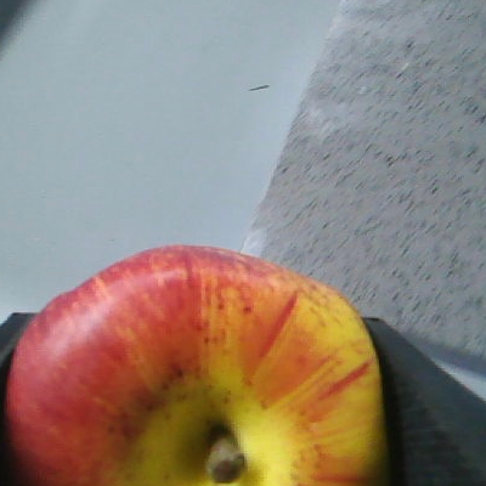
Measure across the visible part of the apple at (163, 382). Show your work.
True span ~ 5.7 cm
Endpoints: (7, 382), (380, 382)
Apparent span = 380 - 7 = 373 px
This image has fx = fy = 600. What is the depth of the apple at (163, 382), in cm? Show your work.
Depth = focal length * true span / apparent span = 600 * 5.7 / 373 = 9.2 cm
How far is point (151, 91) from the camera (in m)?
1.525
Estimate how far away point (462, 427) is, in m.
0.077
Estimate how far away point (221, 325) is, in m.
0.090
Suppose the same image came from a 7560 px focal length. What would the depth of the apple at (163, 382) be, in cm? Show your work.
Depth = focal length * true span / apparent span = 7560 * 5.7 / 373 = 115.5 cm
